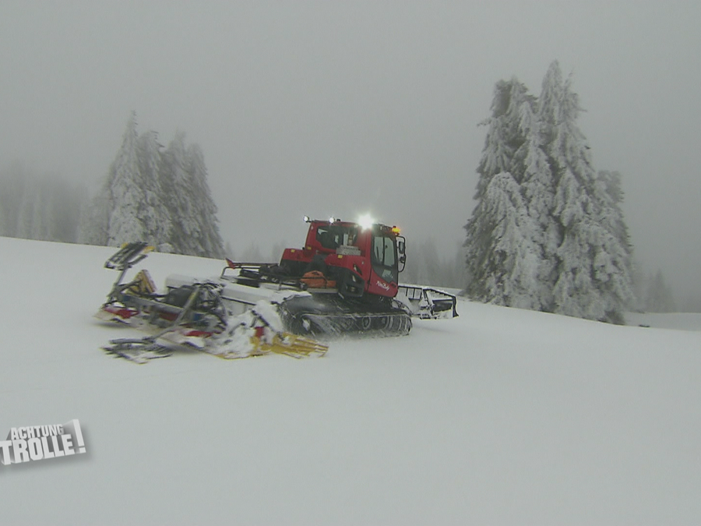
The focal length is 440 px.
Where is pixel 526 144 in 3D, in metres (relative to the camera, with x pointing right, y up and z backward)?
(7.39, 4.97, -18.89)

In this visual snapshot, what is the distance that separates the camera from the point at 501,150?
19.9 m

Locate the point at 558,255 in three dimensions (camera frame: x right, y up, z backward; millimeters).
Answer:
(8279, 274, -17949)

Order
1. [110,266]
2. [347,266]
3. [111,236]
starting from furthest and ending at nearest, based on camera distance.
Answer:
[111,236] → [347,266] → [110,266]

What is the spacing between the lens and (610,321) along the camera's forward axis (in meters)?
17.6

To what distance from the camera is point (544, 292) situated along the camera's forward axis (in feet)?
58.8

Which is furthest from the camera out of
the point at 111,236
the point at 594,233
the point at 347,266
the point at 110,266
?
the point at 111,236

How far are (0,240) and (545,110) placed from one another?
67.7 feet

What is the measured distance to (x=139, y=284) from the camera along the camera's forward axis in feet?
21.7

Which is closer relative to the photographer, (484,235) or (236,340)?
(236,340)

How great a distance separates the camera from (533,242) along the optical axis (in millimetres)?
18126

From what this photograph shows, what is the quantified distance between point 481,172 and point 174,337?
60.7ft

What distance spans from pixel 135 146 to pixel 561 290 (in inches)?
838

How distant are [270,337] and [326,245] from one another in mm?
3558

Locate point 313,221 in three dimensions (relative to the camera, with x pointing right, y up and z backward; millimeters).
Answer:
(-746, 822, -8865)

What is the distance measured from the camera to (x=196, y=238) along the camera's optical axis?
85.4 ft

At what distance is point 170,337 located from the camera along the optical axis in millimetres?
4928

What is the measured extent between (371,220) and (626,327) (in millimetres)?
9840

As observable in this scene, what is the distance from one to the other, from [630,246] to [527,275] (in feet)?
17.0

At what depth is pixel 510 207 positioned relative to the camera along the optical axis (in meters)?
18.1

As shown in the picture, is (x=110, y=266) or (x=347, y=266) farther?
(x=347, y=266)

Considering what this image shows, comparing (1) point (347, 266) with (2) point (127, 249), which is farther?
(1) point (347, 266)

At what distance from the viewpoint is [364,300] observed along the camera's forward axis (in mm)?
8143
